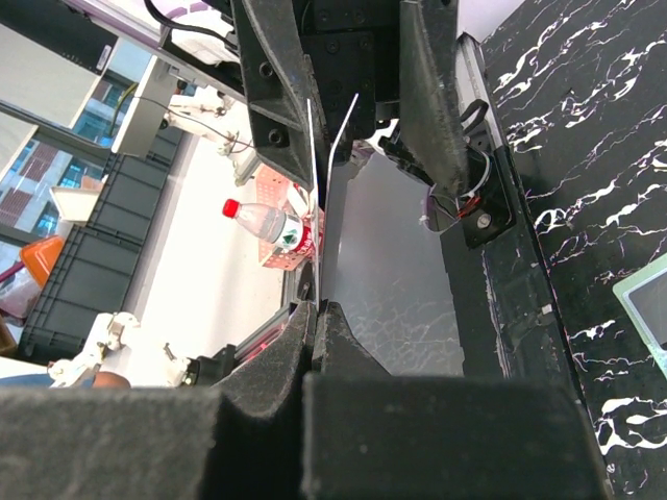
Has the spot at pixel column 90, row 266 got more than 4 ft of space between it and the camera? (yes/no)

yes

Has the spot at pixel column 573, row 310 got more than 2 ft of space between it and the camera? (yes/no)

no

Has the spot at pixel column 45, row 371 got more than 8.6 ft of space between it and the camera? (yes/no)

no

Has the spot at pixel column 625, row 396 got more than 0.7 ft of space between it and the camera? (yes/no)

yes

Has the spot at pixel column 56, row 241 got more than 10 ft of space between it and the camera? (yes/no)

no

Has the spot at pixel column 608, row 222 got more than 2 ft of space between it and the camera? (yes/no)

no

